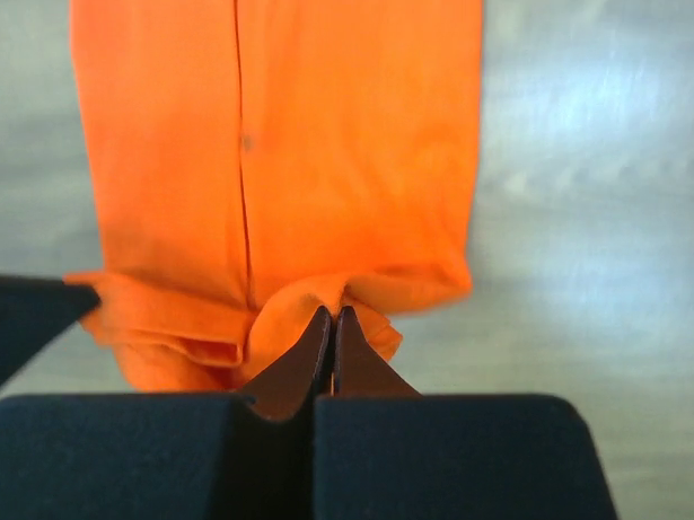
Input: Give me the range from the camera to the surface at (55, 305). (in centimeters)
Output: 19.6
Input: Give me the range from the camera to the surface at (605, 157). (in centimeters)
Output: 19.5
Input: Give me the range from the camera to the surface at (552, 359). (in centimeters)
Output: 21.7
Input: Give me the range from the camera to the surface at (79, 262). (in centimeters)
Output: 27.6
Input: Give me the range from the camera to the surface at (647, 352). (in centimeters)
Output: 20.6
